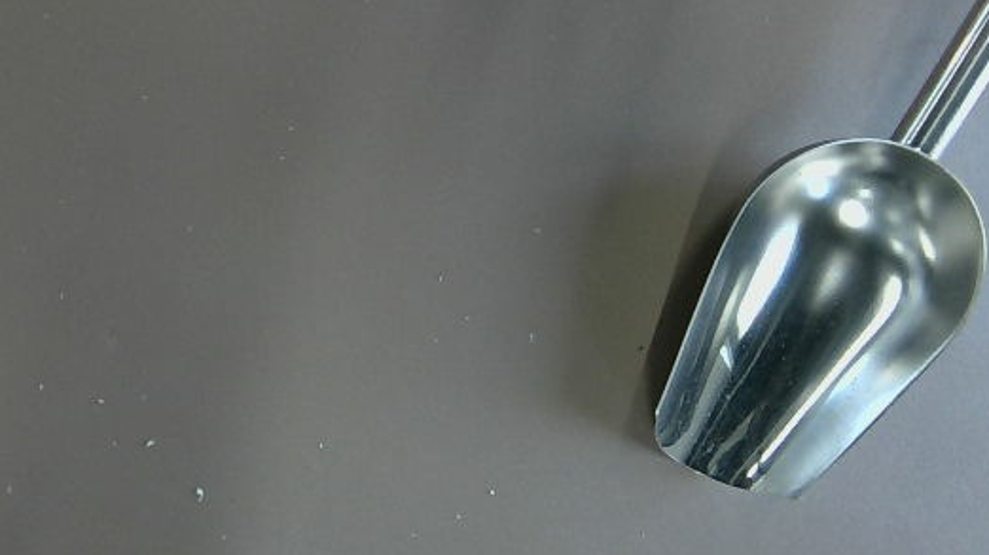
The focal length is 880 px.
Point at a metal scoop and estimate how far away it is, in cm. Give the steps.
Pixel: (844, 279)
Endpoints: (809, 148), (969, 301)
Apparent size = √((969 − 809)² + (301 − 148)²) = 221 px
Actual size ≈ 8.5 cm
Depth = focal length × actual size ÷ apparent size = 880 × 8.5 ÷ 221 = 33.8 cm
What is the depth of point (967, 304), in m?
0.330
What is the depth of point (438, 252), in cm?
34.9
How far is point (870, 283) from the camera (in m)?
0.343
